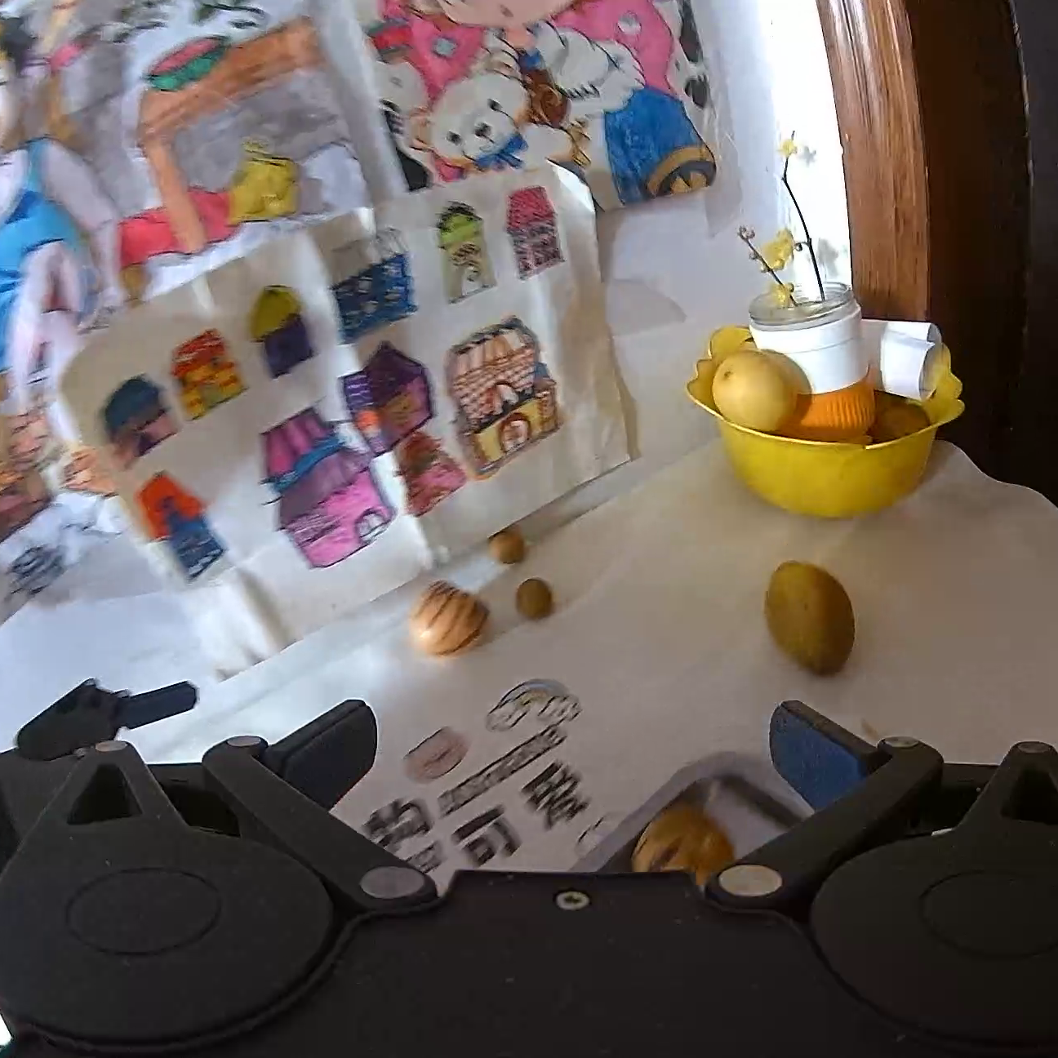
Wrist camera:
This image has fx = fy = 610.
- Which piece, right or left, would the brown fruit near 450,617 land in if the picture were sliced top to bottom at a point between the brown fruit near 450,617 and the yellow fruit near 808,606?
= left
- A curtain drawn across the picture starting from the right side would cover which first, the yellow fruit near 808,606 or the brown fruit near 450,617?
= the yellow fruit
